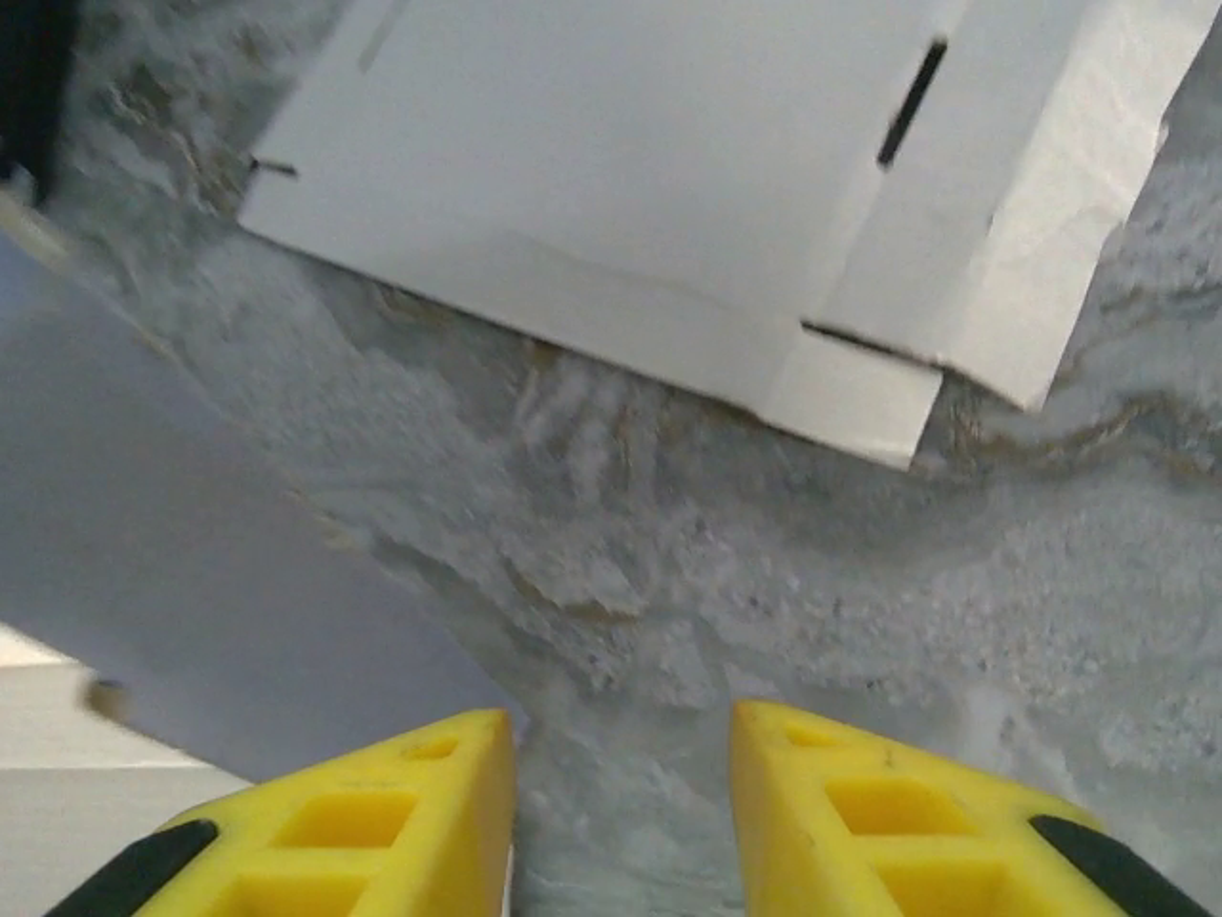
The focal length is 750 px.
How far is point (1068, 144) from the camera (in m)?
0.177
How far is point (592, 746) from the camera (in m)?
0.171
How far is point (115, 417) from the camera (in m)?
0.078
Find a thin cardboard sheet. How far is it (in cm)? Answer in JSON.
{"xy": [787, 209], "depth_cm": 19.6}
